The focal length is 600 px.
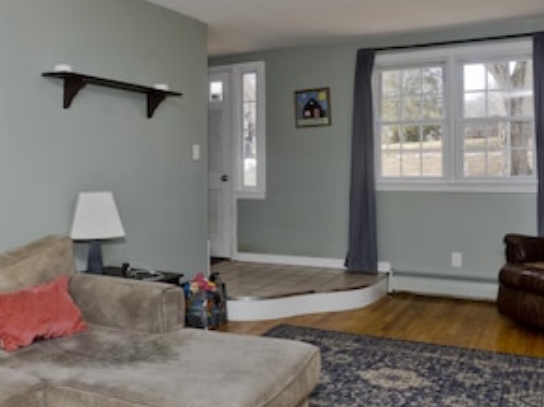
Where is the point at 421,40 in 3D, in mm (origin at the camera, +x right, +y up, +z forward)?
(1360, 1504, 5546)

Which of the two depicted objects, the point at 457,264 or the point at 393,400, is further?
the point at 457,264

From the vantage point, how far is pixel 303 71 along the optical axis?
6044 mm

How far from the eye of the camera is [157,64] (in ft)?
14.0

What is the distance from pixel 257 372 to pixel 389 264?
12.2 feet

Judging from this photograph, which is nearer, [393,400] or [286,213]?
[393,400]

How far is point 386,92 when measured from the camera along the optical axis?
5792 millimetres

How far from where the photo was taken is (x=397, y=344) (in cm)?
407

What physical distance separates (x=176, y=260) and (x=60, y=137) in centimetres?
144

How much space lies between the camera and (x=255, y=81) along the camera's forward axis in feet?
20.7

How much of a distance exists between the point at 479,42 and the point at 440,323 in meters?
2.45

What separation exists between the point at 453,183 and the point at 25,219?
379 centimetres

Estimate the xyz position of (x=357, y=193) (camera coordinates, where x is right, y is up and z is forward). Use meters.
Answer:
(0.81, 0.10, 5.81)

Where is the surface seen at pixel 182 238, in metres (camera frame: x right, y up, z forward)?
(-0.69, -0.26, 4.59)

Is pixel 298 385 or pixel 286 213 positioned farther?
pixel 286 213

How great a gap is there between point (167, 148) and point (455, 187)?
269cm

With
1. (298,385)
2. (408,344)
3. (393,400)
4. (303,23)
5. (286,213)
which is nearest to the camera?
(298,385)

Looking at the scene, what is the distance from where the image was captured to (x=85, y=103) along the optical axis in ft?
11.9

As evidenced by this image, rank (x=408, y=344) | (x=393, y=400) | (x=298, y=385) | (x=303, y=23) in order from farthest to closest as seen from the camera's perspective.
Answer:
(x=303, y=23) > (x=408, y=344) > (x=393, y=400) > (x=298, y=385)

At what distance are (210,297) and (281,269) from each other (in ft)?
5.94

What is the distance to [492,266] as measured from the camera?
546 cm

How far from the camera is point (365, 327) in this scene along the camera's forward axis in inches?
177

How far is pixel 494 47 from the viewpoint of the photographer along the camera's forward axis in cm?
526
